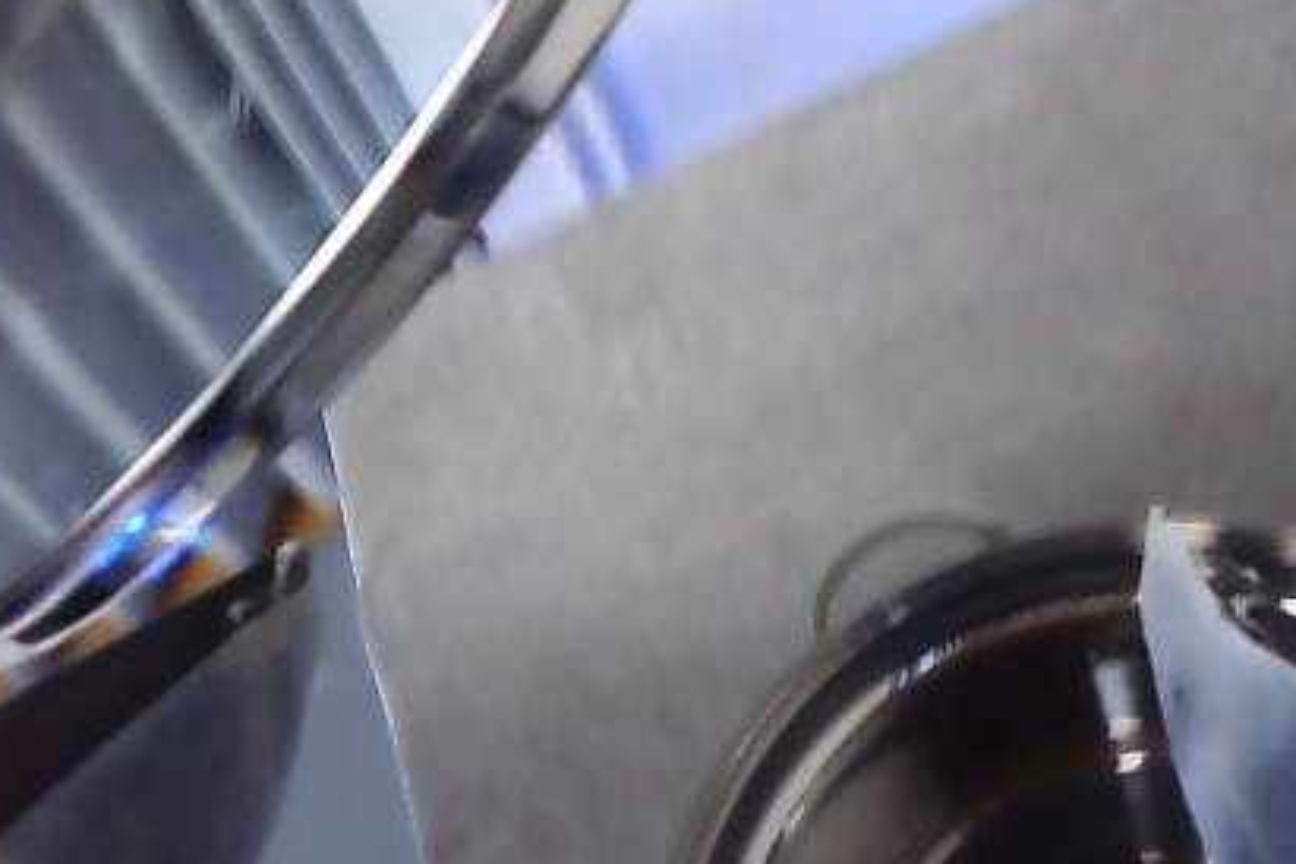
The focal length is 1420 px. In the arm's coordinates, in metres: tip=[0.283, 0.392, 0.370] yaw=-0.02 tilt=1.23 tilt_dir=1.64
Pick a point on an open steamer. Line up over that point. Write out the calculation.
Open steamer: at (1032, 824)
Spot straight below the gripper: below the image
Offset right in the image ≈ 0.020 m
Offset up in the image ≈ 0.130 m
Image right, in the arm's axes = (cos(yaw), sin(yaw)) = (cos(-0.02), sin(-0.02)) = (1.000, -0.020)
Image up, in the arm's axes = (-sin(yaw), cos(yaw)) = (0.020, 1.000)
Move = offset right * image right + offset up * image up = 0.020 * (1.000, -0.020) + 0.130 * (0.020, 1.000) = (0.023, 0.130) m
Target = tip + move = (0.283, 0.392) + (0.023, 0.130) = (0.306, 0.522) m
Distance to move = sqrt(0.023^2 + 0.130^2) = 0.132 m
Lined up before moving (within 0.02 m)? 0.132 >= 0.02, so no
